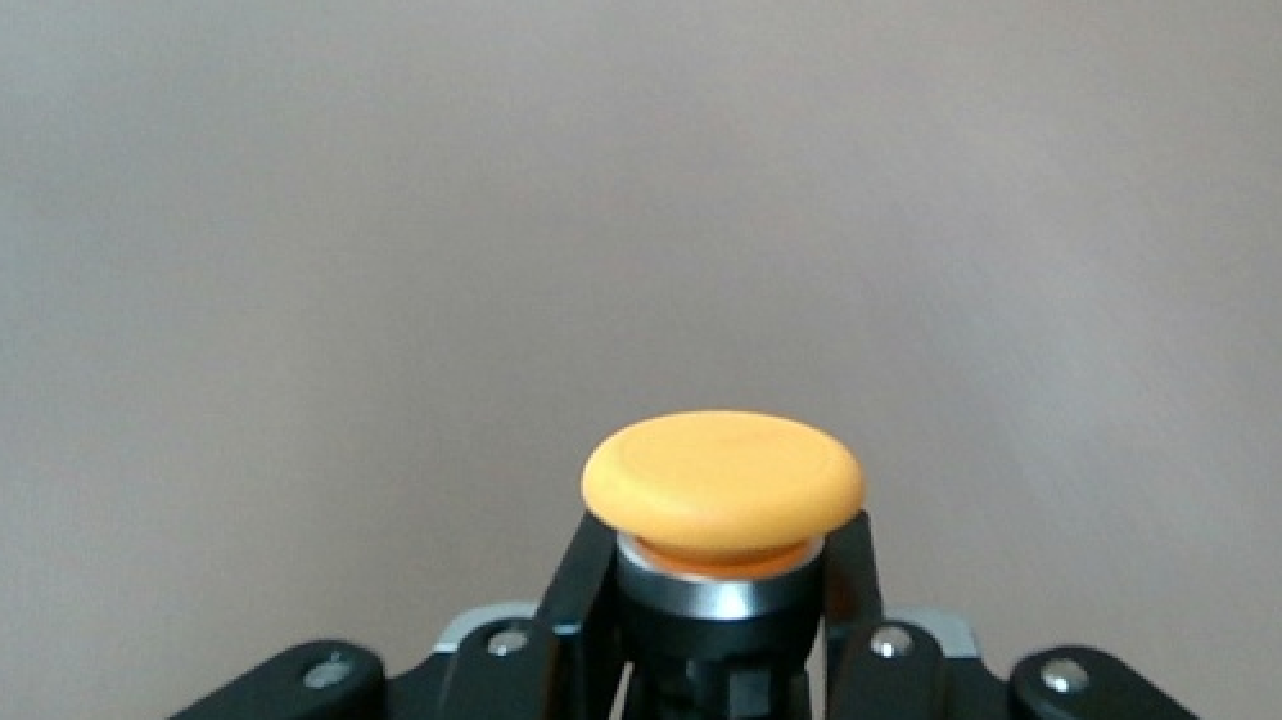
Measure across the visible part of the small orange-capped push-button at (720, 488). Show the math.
Real size ≈ 3.7 cm
Opposite edges: (581, 488), (864, 488)
Size in the image = 864 - 581 = 283 px
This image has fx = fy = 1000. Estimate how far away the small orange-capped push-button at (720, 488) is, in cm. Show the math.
Depth = focal length · real size / size in the image = 1000 · 3.7 / 283 = 13.1 cm
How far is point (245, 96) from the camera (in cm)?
47.2
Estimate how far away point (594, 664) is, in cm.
13.0
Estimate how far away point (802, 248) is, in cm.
33.0
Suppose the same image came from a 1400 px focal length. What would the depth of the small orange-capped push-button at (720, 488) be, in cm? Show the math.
Depth = focal length · real size / size in the image = 1400 · 3.7 / 283 = 18.3 cm
